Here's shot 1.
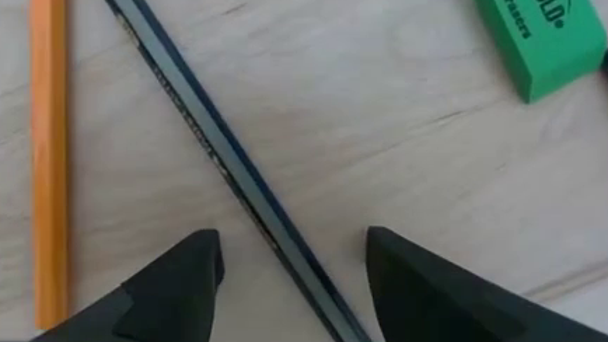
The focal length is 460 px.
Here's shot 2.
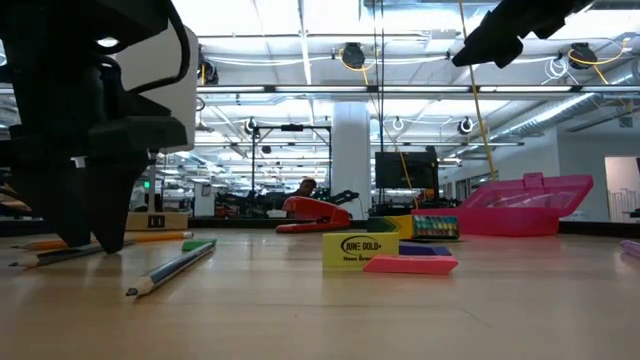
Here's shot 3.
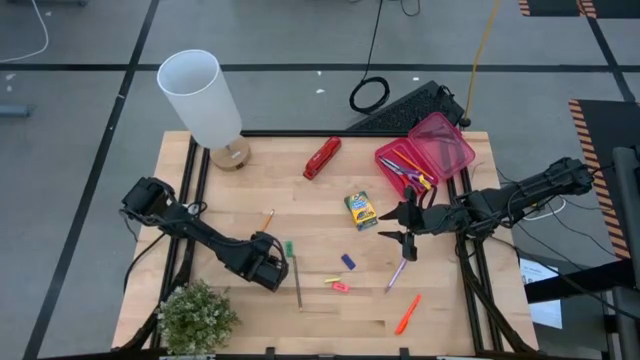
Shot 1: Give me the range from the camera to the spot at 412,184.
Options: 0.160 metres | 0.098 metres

0.098 metres

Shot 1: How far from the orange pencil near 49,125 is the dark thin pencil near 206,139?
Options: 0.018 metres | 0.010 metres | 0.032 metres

0.032 metres

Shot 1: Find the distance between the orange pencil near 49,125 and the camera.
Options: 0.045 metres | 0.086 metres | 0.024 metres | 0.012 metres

0.086 metres

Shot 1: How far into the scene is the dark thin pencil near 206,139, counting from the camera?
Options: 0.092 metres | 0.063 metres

0.092 metres

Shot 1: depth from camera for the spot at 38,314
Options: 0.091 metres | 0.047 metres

0.091 metres

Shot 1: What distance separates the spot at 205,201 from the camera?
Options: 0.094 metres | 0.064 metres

0.094 metres

